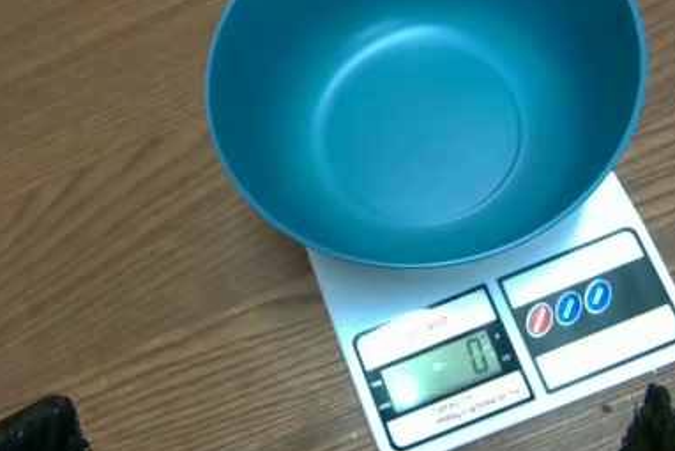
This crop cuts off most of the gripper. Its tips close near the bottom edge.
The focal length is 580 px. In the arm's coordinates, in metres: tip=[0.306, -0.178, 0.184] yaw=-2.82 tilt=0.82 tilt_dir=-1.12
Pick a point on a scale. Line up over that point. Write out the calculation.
Scale: at (493, 338)
Spot straight below the gripper: (416, 437)
Offset right in the picture ≈ 0.038 m
Offset up in the picture ≈ 0.043 m
Picture right, in the arm's axes = (cos(yaw), sin(yaw)) = (cos(-2.82), sin(-2.82)) = (-0.949, -0.316)
Picture up, in the arm's axes = (-sin(yaw), cos(yaw)) = (0.316, -0.949)
Move = offset right × picture right + offset up × picture up = 0.038 × (-0.949, -0.316) + 0.043 × (0.316, -0.949) = (-0.022, -0.053) m
Target = tip + move = (0.306, -0.178) + (-0.022, -0.053) = (0.284, -0.231) m
Length of the move = √((-0.022)² + (-0.053)²) = 0.057 m
Lined up before moving (within 0.02 m)? 0.057 ≥ 0.02, so no
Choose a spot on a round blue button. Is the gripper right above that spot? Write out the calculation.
Round blue button: at (599, 294)
Spot straight below the gripper: (416, 437)
Offset right in the picture ≈ 0.086 m
Offset up in the picture ≈ 0.062 m
Picture right, in the arm's axes = (cos(yaw), sin(yaw)) = (cos(-2.82), sin(-2.82)) = (-0.949, -0.316)
Picture up, in the arm's axes = (-sin(yaw), cos(yaw)) = (0.316, -0.949)
Move = offset right × picture right + offset up × picture up = 0.086 × (-0.949, -0.316) + 0.062 × (0.316, -0.949) = (-0.062, -0.086) m
Target = tip + move = (0.306, -0.178) + (-0.062, -0.086) = (0.244, -0.264) m
Length of the move = √((-0.062)² + (-0.086)²) = 0.106 m
Lined up (within 0.02 m)? 0.106 ≥ 0.02, so no
